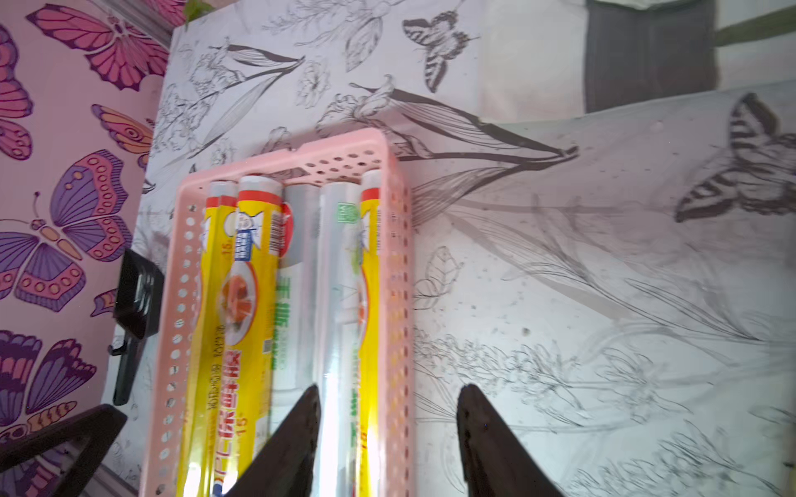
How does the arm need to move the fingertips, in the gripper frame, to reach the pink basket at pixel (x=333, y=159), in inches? left: 2.0in, up: 1.6in, forward: 7.1in
